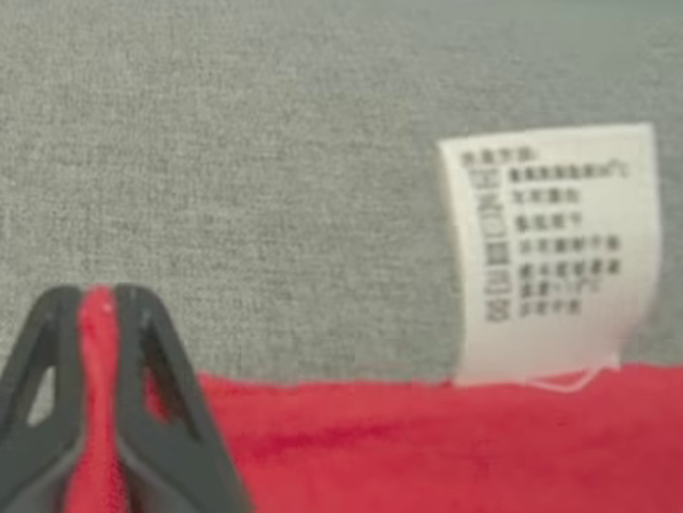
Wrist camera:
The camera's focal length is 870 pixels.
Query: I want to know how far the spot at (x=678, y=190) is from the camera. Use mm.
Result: 224 millimetres.
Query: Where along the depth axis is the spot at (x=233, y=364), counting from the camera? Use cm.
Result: 15.5 centimetres.
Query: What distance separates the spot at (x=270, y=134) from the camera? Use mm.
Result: 207 millimetres.
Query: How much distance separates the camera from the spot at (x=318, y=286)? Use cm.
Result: 17.4 centimetres.
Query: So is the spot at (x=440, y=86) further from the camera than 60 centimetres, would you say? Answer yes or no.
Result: No.
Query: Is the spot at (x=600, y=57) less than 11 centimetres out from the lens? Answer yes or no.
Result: No.
